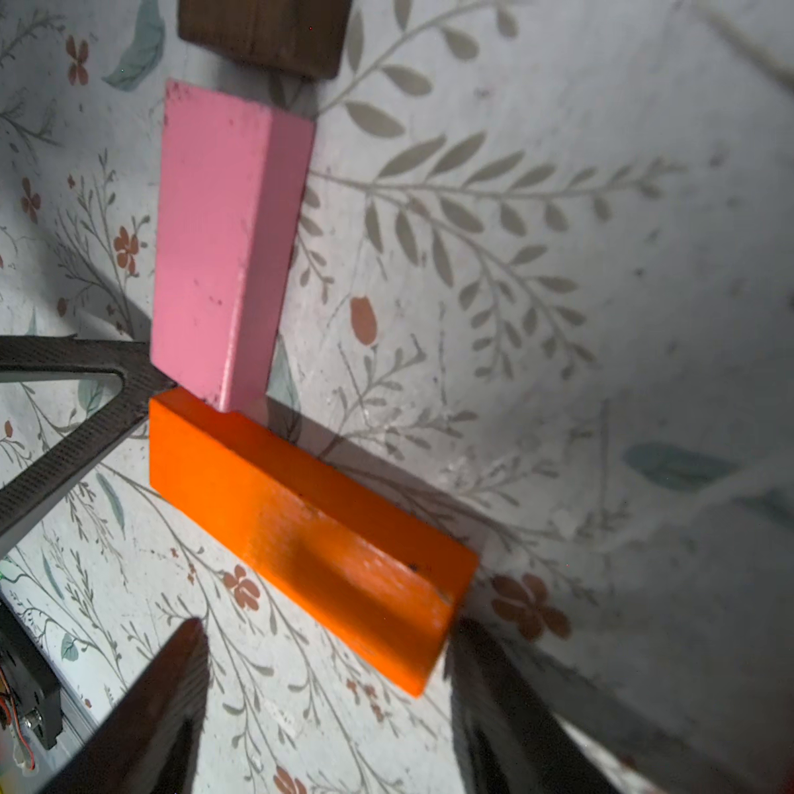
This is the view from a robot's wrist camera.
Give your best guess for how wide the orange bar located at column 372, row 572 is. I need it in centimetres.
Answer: ~2.9 cm
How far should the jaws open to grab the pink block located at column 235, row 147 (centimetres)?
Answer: ~3.1 cm
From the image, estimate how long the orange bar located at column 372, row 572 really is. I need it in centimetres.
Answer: ~8.4 cm
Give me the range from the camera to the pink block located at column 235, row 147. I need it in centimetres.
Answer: ~8.3 cm
